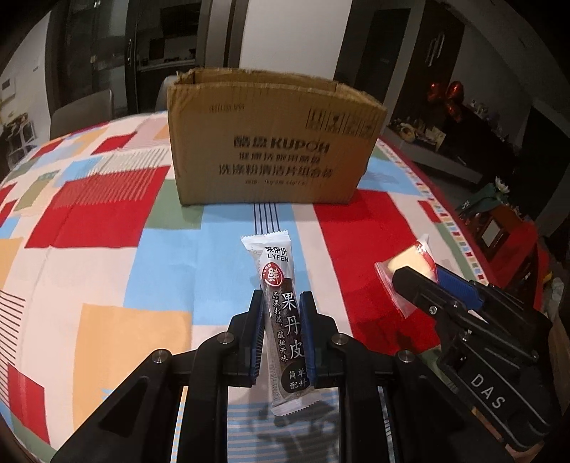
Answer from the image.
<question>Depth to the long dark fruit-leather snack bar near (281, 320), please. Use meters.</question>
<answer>0.105 metres</answer>
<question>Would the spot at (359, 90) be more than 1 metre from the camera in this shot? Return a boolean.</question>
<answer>true</answer>
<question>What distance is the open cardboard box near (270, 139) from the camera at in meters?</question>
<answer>0.203 metres</answer>
